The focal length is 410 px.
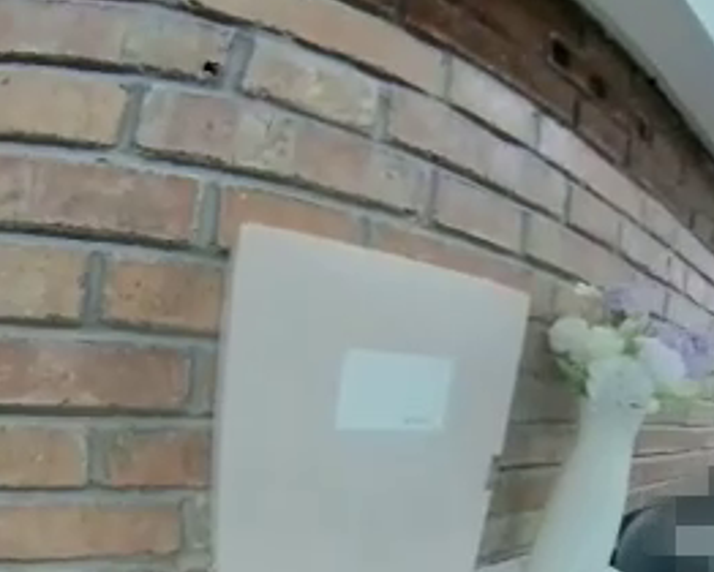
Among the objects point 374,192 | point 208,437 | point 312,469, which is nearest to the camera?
point 312,469

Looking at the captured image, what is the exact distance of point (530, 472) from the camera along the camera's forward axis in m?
0.438

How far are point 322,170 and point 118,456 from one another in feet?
0.869

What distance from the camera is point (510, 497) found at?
1.396 ft

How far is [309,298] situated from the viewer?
25.8cm

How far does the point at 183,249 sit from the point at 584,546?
1.616 feet

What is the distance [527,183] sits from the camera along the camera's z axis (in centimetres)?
43.3

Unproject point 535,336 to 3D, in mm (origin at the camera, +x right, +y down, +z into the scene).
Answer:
(201, 51, 437)

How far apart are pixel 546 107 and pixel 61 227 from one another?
47.5 centimetres

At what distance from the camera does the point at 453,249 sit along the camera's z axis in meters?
0.389

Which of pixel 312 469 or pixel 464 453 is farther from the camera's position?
pixel 464 453

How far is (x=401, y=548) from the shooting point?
0.934ft

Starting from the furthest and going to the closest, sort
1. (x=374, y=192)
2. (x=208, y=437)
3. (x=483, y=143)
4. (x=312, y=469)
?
(x=483, y=143) → (x=374, y=192) → (x=208, y=437) → (x=312, y=469)

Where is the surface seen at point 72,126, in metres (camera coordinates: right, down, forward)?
(-0.192, -0.117, 0.262)

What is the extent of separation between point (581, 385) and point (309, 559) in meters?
0.316

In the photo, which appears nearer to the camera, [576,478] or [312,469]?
[312,469]

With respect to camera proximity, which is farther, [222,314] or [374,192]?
[374,192]

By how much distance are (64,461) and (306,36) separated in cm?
36.9

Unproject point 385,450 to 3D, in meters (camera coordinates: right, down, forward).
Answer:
(0.019, 0.118, 0.278)

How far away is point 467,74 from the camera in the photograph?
15.71 inches

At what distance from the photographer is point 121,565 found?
253 millimetres

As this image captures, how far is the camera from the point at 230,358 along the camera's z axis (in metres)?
0.239

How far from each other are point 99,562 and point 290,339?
23.5cm
